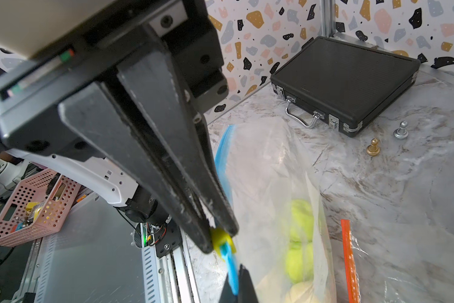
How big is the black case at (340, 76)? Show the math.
Real span ≈ 28.7 cm
Endpoints: (297, 54), (391, 102)
Span in pixels = √((391 − 297)² + (102 − 54)²) = 106 px
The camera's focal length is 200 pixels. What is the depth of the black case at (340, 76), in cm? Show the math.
Depth = focal length × real span / span in pixels = 200 × 28.7 / 106 = 54.2 cm
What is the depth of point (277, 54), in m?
0.745
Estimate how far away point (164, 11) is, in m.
0.083
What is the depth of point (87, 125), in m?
0.073
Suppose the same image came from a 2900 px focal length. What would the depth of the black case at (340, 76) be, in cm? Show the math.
Depth = focal length × real span / span in pixels = 2900 × 28.7 / 106 = 785.2 cm
